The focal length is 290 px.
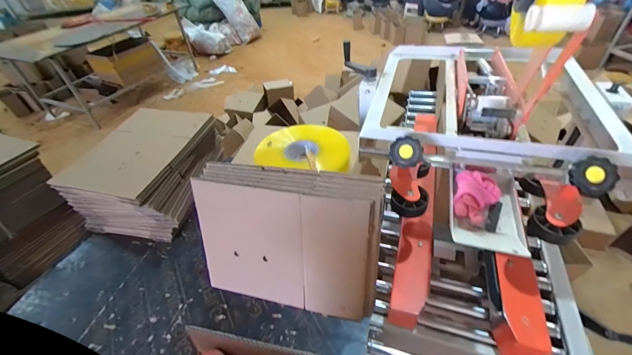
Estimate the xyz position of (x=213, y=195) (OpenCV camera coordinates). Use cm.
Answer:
(-24.9, 4.3, 70.8)

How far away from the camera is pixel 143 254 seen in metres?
0.929

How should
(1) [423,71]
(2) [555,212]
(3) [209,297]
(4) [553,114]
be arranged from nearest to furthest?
(2) [555,212], (3) [209,297], (1) [423,71], (4) [553,114]

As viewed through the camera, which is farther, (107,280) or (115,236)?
(115,236)

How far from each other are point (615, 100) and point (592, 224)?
176.4 cm

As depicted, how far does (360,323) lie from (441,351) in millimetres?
204

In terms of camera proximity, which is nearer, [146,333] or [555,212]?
[555,212]

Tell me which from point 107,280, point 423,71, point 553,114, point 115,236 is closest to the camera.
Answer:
point 107,280

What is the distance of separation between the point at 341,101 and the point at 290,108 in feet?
2.483

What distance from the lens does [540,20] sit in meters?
0.390

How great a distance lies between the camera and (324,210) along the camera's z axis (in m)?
0.598

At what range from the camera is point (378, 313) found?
2.372 ft

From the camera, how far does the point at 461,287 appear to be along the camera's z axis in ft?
2.646

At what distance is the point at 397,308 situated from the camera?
0.654m

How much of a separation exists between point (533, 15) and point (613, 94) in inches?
22.88

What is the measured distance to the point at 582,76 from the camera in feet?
2.615

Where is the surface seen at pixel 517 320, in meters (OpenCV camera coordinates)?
(0.424, 0.299, 0.611)

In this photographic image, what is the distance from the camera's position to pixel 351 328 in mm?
689

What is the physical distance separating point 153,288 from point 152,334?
133mm

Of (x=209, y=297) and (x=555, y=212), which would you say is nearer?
(x=555, y=212)

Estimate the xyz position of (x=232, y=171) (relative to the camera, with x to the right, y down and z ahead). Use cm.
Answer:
(-18.9, -1.3, 66.3)

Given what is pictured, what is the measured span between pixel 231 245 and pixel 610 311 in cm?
219.6

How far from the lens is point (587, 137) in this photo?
786 mm
